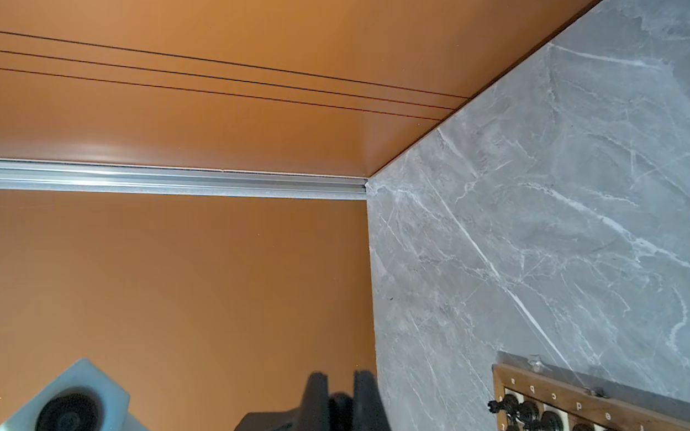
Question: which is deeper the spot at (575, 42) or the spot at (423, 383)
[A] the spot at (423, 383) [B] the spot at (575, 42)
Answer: A

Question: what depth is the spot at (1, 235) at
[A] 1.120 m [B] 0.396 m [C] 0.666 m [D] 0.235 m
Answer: C

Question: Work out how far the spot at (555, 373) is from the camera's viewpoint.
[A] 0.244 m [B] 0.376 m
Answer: B

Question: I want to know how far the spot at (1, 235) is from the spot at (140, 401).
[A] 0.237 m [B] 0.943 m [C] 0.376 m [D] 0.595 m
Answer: C

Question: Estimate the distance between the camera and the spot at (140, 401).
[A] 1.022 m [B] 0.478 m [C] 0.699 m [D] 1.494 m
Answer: C

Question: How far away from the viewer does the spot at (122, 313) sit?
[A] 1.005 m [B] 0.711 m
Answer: B

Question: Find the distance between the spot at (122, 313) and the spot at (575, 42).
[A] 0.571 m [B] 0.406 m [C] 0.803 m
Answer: C

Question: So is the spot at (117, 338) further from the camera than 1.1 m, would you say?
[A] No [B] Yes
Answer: A

